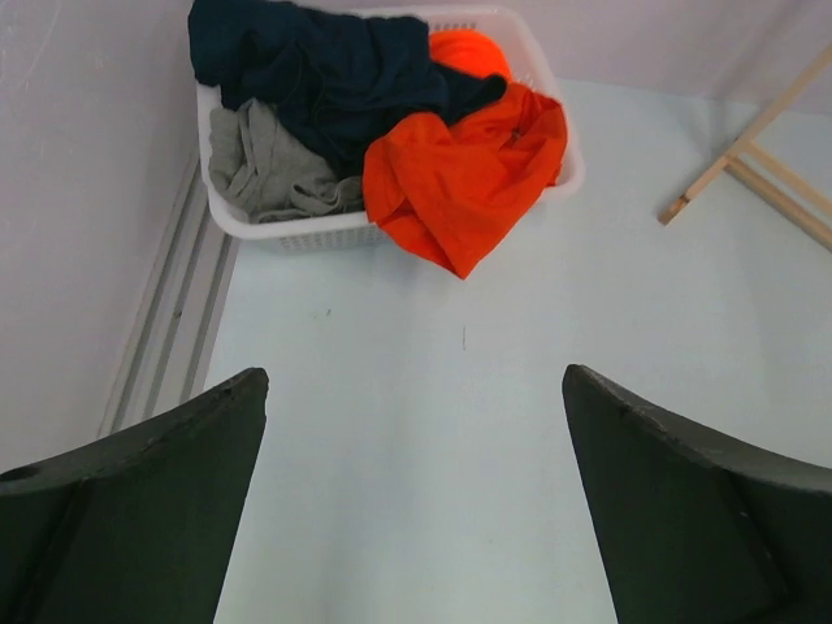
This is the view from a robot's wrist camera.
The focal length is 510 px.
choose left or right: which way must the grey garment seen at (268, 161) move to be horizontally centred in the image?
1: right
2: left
1
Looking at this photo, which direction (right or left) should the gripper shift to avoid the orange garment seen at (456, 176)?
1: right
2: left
2
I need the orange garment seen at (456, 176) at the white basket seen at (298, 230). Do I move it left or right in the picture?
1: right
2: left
2
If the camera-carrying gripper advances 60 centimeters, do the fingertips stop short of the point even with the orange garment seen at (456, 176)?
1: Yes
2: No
2
